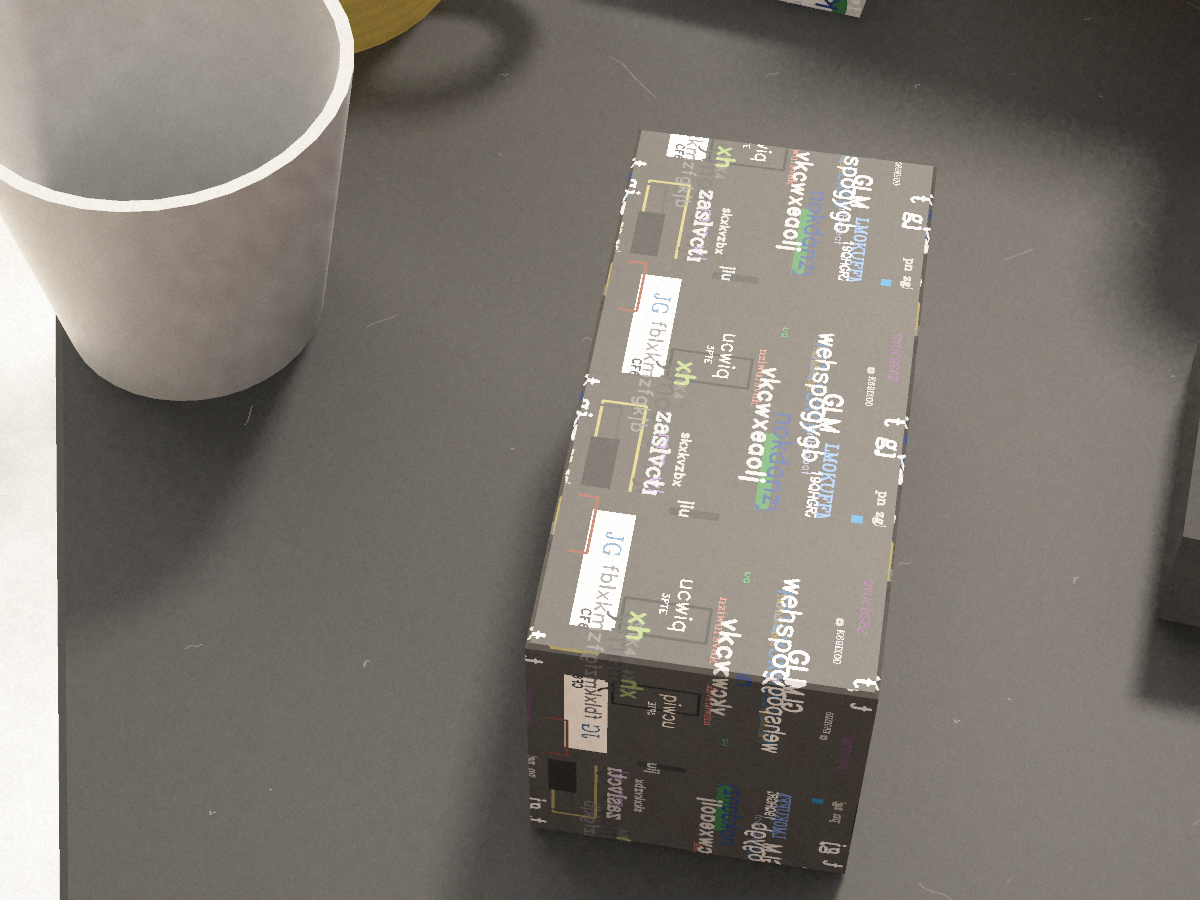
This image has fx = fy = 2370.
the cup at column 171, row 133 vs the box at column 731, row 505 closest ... the box
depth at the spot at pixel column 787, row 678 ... 414 millimetres
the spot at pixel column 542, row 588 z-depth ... 425 millimetres
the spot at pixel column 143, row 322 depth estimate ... 506 millimetres
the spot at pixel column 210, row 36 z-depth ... 535 millimetres
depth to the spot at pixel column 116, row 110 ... 544 millimetres
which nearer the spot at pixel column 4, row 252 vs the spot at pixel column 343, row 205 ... the spot at pixel column 343, row 205
